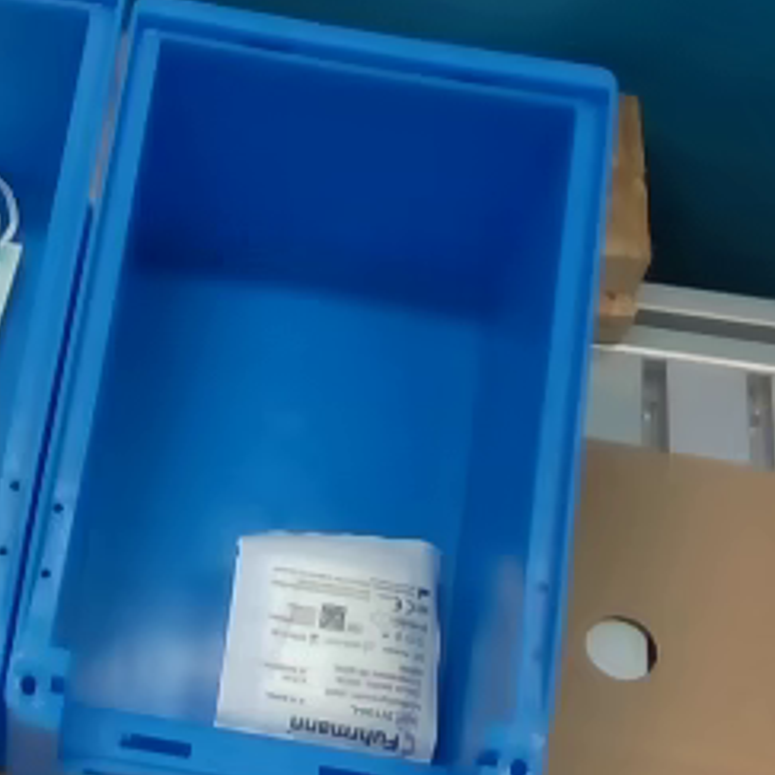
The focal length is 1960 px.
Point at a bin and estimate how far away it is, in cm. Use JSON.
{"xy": [339, 298], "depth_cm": 72.2}
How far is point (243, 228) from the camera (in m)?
0.698
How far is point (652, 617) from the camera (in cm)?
68.9
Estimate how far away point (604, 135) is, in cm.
60.1
